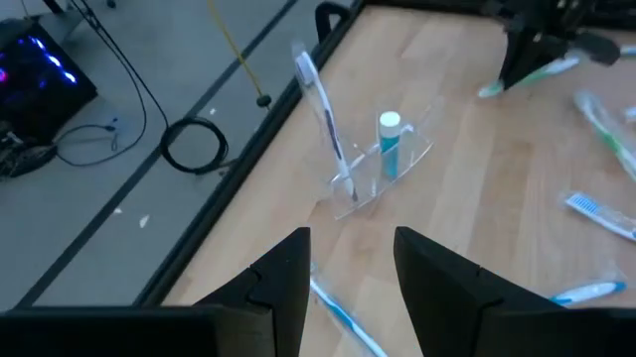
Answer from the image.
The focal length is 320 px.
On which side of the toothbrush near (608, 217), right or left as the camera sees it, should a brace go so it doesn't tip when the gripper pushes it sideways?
right
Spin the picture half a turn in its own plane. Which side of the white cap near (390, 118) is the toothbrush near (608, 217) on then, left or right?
left
